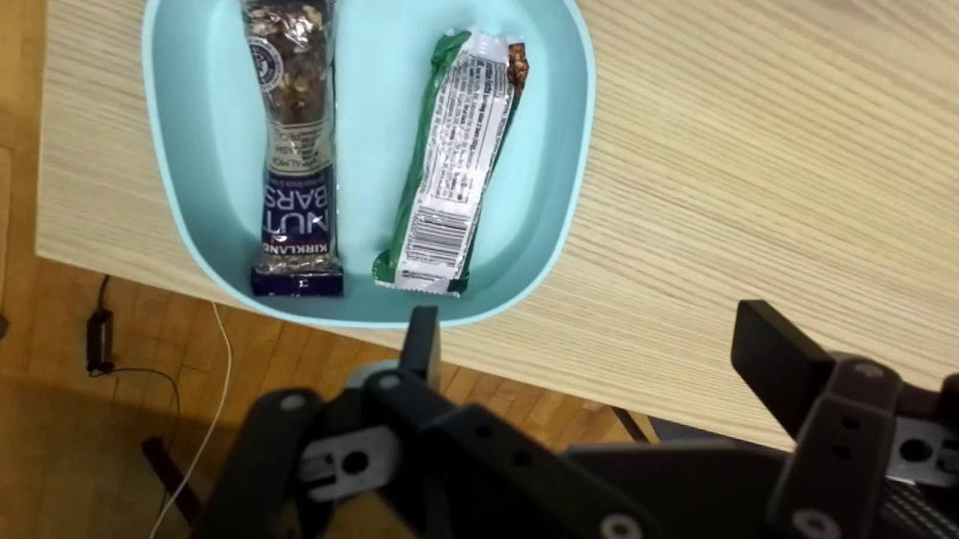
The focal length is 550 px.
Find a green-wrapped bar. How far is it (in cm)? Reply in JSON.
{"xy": [452, 172], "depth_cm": 26.5}
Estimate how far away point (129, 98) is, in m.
0.25
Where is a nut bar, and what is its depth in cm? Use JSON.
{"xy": [296, 142], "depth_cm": 24.2}
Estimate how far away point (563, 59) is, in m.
0.25
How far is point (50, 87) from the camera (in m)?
0.24
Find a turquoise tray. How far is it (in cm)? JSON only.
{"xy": [379, 111], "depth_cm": 26.1}
